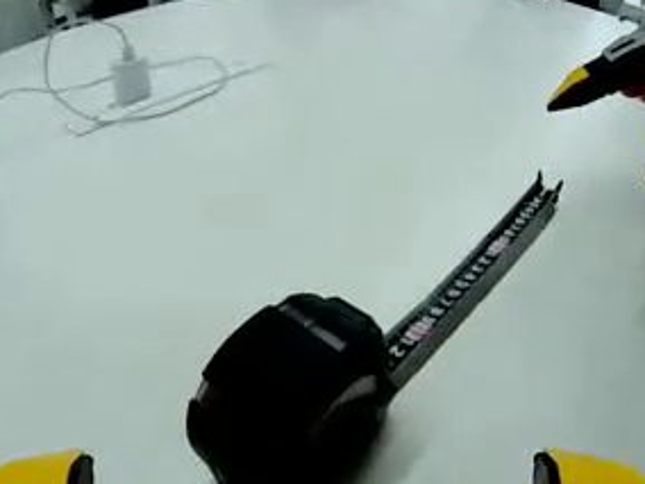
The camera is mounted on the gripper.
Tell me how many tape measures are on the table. One tape measure
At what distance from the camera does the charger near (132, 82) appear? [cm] 51.8 cm.
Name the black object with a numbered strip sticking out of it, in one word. Tape-measure
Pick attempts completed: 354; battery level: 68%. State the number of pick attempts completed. 354 pick attempts
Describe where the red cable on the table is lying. The cable on the table is white, not red, and it lies toward the upper left.
